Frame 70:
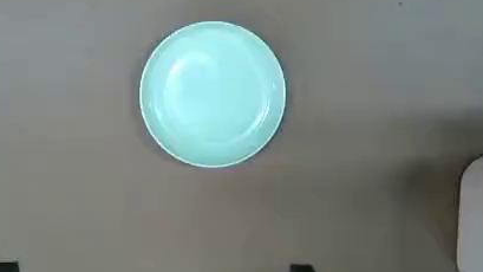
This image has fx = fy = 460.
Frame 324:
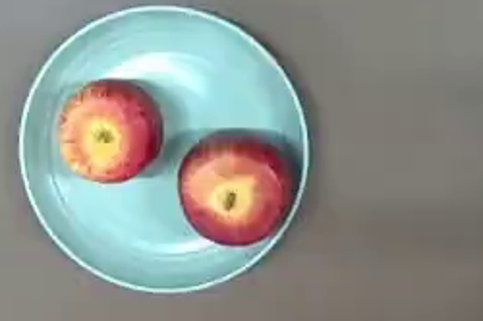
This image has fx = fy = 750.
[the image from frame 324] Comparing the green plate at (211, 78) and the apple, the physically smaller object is the apple.
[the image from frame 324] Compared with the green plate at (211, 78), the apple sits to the left in the photo.
